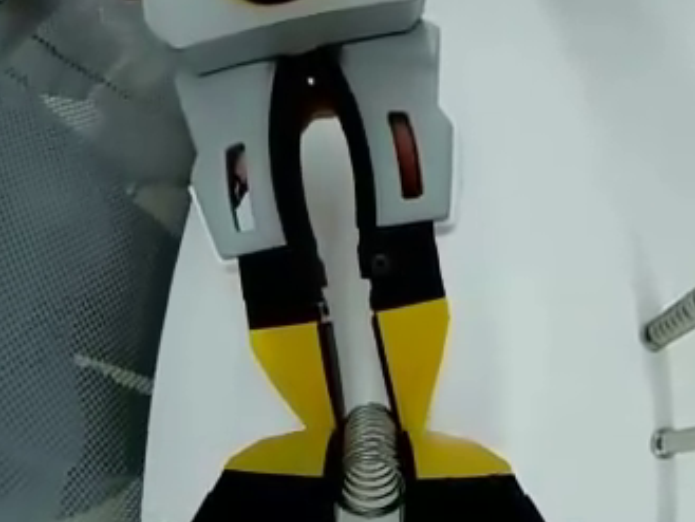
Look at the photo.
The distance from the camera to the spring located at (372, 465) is 10 centimetres.
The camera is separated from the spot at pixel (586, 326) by 20 centimetres.
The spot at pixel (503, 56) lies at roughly 29 centimetres from the camera.
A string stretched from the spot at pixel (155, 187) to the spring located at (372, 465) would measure 26 centimetres.
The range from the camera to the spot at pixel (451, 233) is 24 centimetres.
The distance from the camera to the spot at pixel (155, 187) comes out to 29 centimetres.
